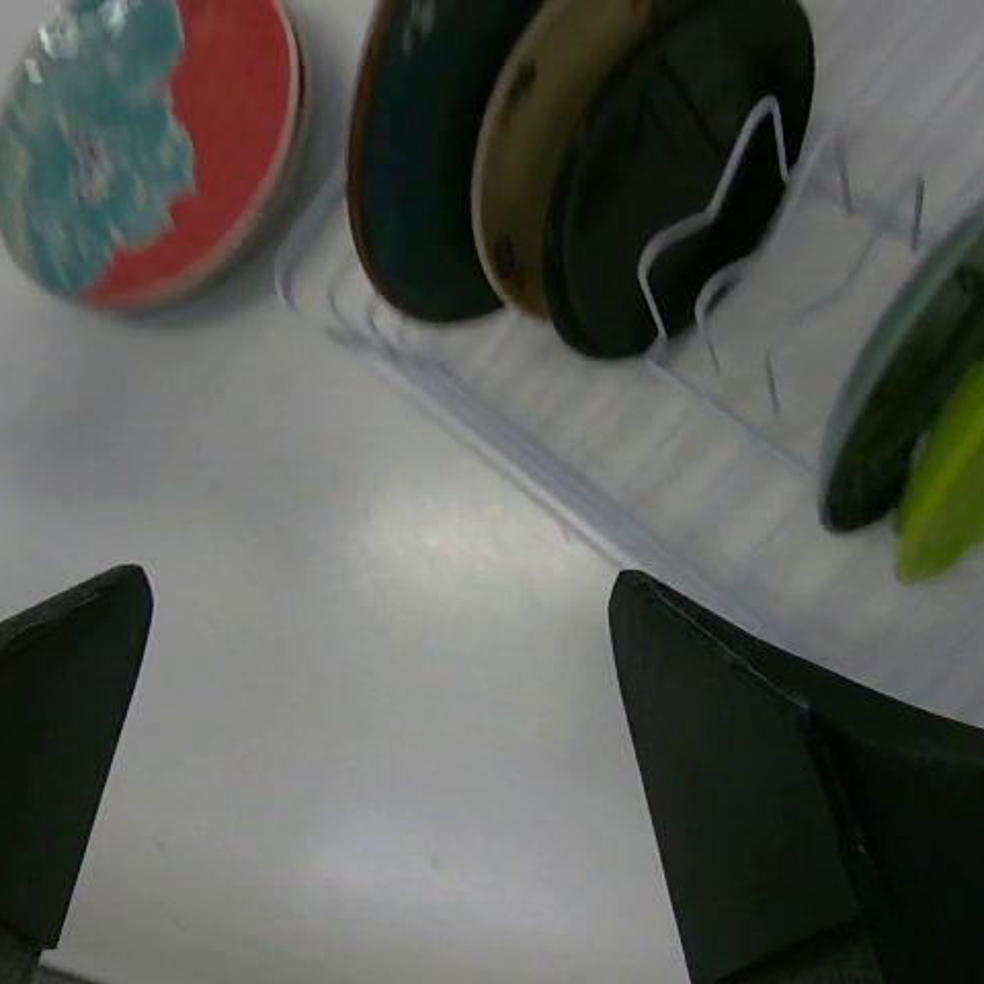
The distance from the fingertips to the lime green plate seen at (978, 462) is 197 mm.
